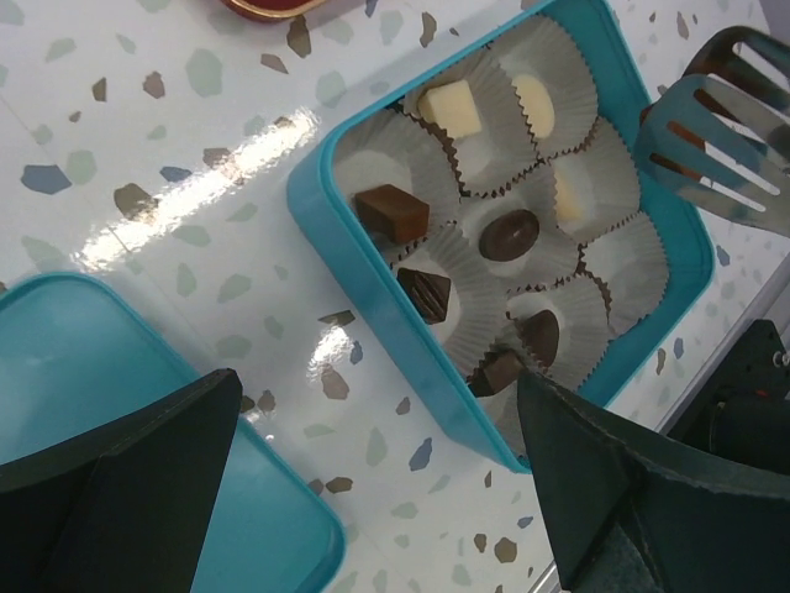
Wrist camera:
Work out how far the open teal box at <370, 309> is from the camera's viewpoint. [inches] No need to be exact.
9 in

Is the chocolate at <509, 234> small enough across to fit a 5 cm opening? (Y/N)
Y

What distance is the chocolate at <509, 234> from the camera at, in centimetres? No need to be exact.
26 cm

